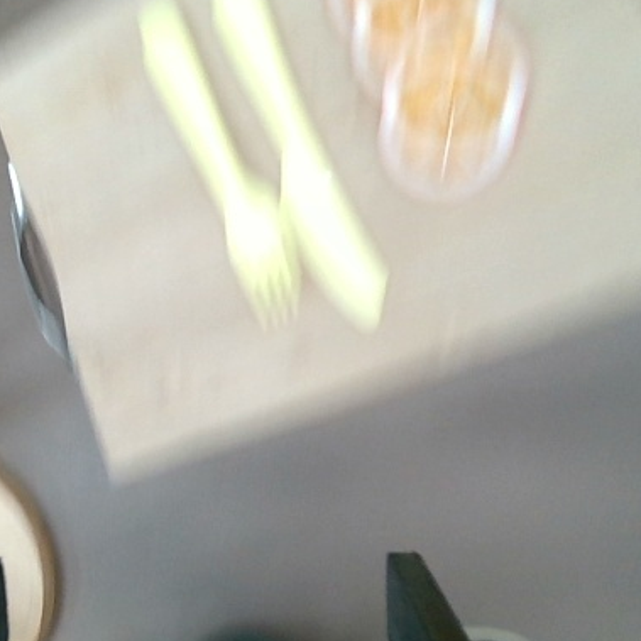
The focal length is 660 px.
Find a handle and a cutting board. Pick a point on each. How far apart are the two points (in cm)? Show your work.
Handle: pixel (171, 60), depth ≈ 31.8 cm
Cutting board: pixel (633, 198), depth ≈ 25.5 cm
Difference across the image ≈ 20.4 cm
Depth difference = 31.8 - 25.5 = 6.3 cm
Total distance = √(difference across the image² + depth difference²) = √(20.4² + 6.3²) = 21.4 cm
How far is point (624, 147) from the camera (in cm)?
25.5
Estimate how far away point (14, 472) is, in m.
0.38
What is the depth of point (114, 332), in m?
0.34
